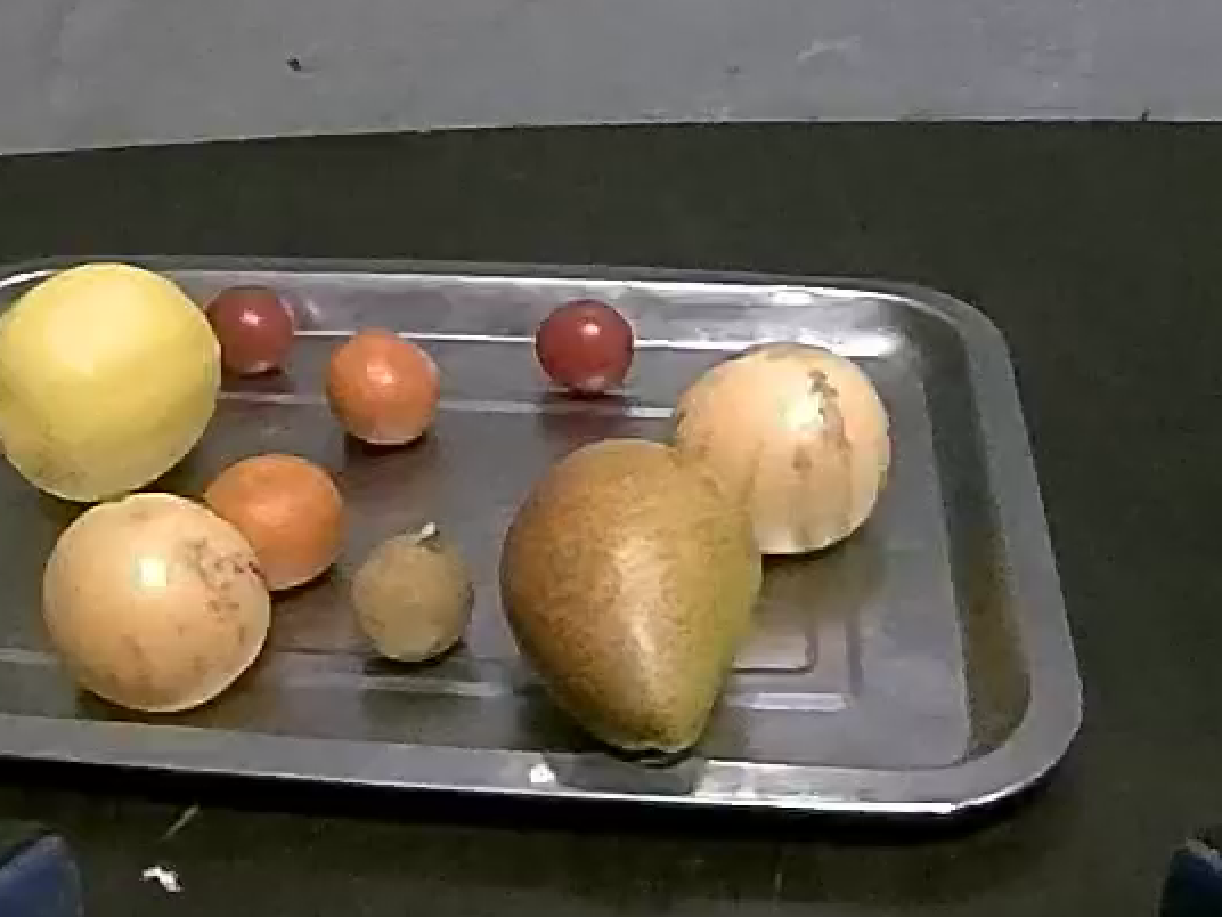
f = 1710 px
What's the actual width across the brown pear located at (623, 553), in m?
0.049 m
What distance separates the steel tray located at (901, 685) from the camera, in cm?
34.6 cm
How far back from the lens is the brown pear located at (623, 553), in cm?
31.7 cm
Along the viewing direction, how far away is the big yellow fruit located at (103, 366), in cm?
37.7 cm
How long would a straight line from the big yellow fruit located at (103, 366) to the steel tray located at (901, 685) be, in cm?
19.0 cm
